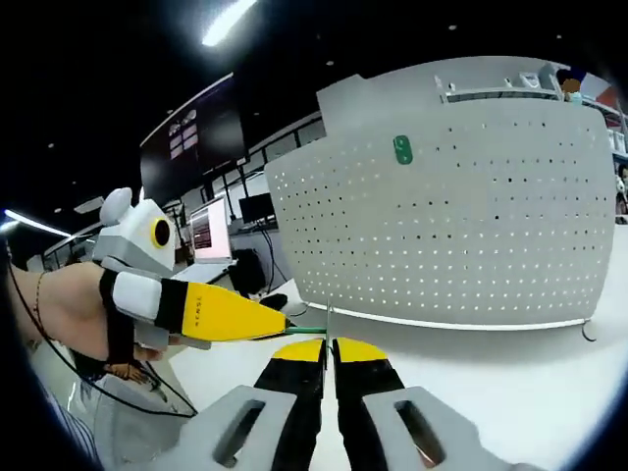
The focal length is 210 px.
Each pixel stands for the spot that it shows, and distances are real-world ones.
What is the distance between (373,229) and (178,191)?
2.343 feet

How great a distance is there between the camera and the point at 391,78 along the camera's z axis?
209.3 cm

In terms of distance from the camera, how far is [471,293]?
272 millimetres

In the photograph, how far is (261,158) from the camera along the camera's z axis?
177.91 inches

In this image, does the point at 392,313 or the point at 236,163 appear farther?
the point at 236,163

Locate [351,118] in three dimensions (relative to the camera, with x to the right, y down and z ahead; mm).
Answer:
(365, -1760, 2586)

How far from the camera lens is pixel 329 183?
368 mm

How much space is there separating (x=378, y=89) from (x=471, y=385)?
3.131 m

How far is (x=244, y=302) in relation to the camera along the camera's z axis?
0.330ft

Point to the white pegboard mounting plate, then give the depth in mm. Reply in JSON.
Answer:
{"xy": [471, 226], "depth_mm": 246}

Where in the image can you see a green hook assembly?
(306, 331)

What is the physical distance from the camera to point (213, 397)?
25.1 centimetres

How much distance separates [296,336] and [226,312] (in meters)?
0.362

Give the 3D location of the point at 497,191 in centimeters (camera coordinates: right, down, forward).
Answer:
(23.3, -6.7, 20.7)

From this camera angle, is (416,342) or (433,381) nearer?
(433,381)

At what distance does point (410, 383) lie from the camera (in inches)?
9.15

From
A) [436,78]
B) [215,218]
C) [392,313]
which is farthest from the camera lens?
[436,78]

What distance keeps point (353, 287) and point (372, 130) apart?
11.71 inches

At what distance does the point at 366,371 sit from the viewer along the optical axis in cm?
7.0
